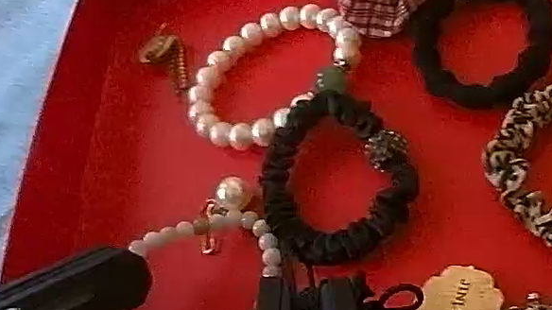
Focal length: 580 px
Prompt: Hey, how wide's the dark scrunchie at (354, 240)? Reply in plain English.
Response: Something like 5 cm.

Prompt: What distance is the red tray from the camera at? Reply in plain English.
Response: That's 24 cm.

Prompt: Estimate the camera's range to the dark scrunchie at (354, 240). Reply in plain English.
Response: The dark scrunchie at (354, 240) sits about 16 cm away.

